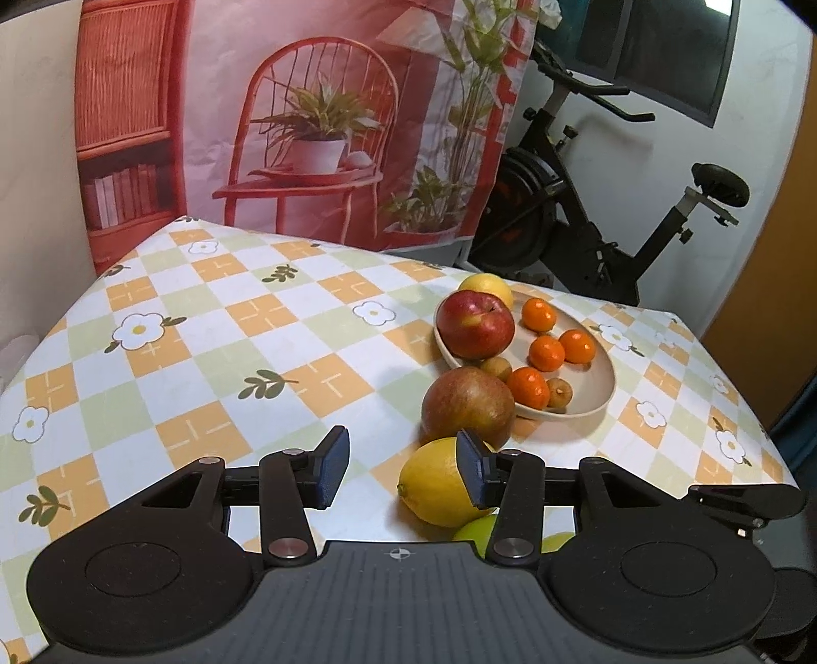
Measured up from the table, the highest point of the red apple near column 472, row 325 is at 6.0 centimeters.
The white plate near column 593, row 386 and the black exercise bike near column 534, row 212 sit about 108.3 centimeters from each other.
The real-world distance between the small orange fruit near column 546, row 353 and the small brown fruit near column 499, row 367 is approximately 6.1 centimeters.
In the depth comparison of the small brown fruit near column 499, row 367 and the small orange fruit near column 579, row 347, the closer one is the small brown fruit.
